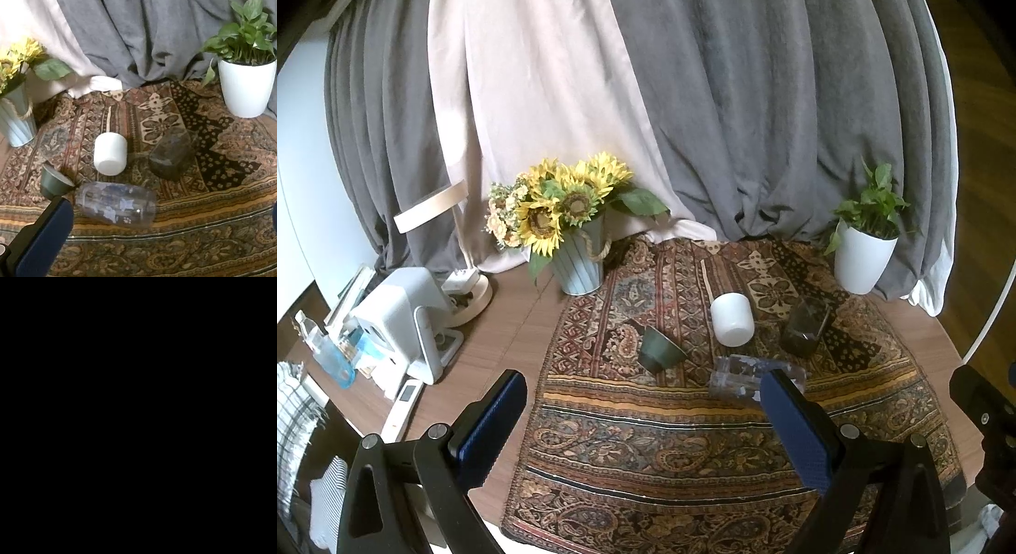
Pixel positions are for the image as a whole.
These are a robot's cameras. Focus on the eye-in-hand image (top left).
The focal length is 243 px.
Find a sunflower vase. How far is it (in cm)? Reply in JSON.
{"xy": [15, 114], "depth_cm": 51.4}
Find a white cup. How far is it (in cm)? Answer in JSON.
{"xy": [111, 153], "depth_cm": 44.7}
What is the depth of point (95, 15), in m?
0.51
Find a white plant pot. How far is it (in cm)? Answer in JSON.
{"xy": [247, 87], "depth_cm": 50.8}
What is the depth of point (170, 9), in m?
0.48
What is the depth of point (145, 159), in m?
0.50
